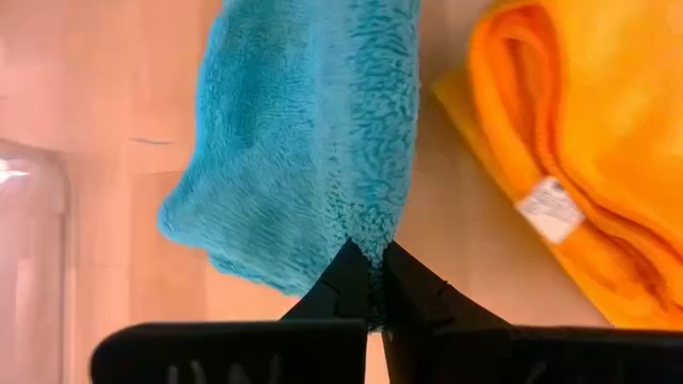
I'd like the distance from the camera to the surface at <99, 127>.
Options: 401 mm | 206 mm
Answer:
206 mm
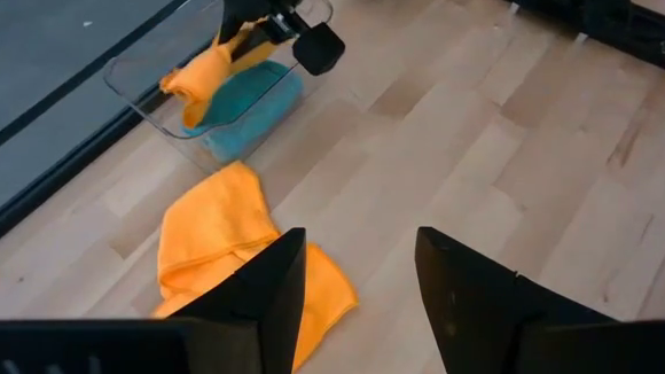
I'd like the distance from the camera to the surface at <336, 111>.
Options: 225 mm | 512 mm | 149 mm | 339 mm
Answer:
512 mm
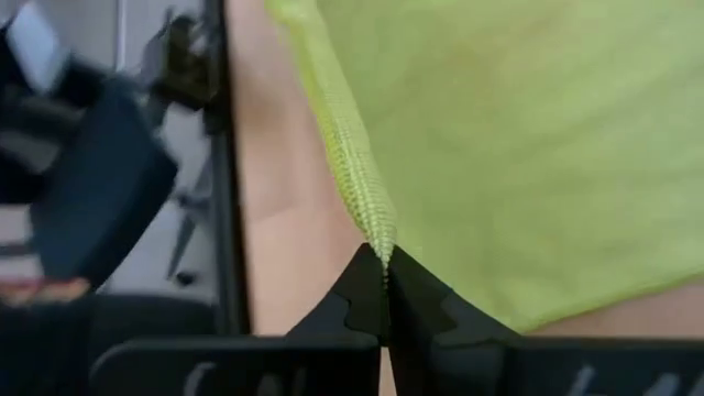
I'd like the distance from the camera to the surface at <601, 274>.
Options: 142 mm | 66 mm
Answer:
142 mm
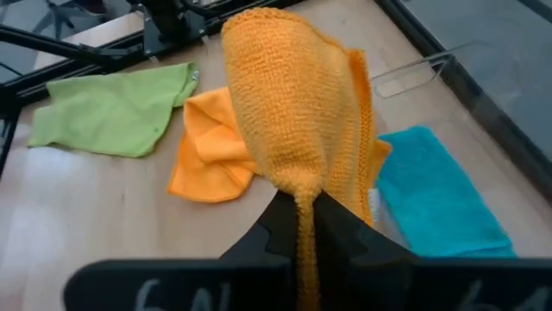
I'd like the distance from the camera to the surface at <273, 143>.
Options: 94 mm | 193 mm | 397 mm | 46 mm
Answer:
94 mm
